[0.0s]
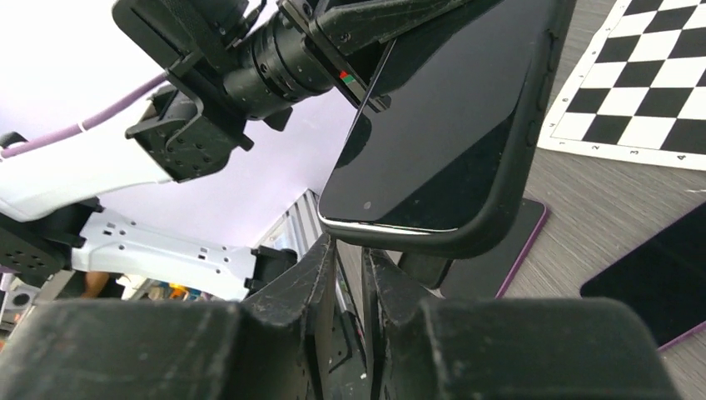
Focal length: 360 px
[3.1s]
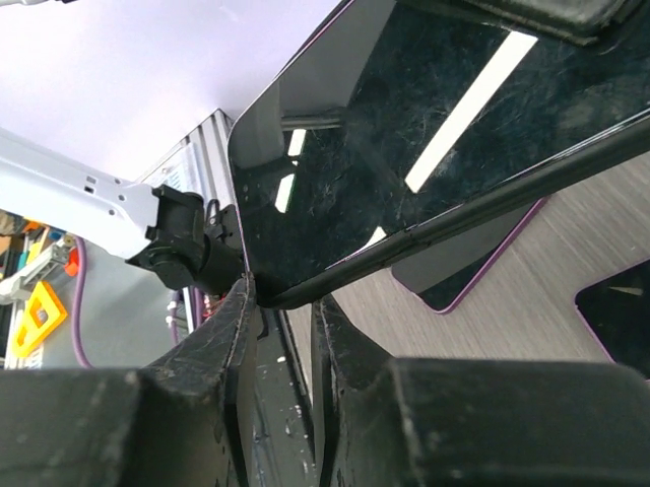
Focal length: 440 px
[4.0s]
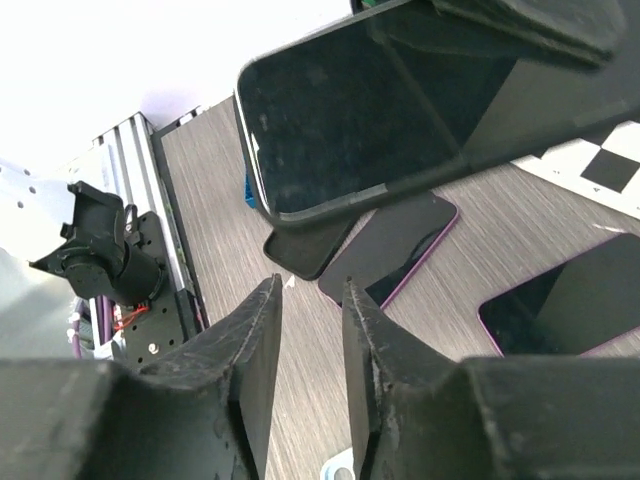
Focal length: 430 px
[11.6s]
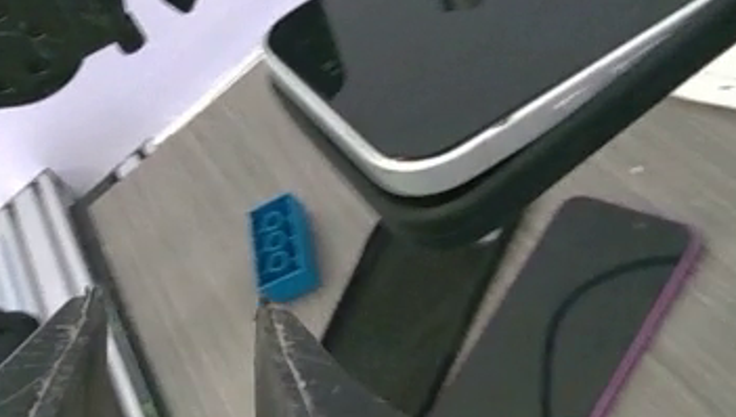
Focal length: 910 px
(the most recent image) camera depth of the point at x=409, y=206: 16.7 cm
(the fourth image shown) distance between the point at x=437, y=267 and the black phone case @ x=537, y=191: 33.8 cm
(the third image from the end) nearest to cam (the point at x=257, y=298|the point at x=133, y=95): the point at x=257, y=298
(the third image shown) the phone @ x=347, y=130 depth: 14.6 cm
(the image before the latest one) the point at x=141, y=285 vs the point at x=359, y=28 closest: the point at x=359, y=28
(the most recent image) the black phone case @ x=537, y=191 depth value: 16.8 cm
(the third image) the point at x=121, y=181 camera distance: 61.4 cm
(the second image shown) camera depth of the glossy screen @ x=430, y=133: 10.6 cm
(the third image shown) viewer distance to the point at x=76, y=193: 39.3 cm
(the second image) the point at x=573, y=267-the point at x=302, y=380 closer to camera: the point at x=573, y=267
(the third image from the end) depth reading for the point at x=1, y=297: 78.9 cm
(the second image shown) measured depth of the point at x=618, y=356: 30.6 cm
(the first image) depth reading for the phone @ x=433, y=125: 11.4 cm
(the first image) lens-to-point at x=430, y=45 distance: 14.1 cm
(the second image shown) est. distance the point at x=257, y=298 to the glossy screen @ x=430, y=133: 6.7 cm
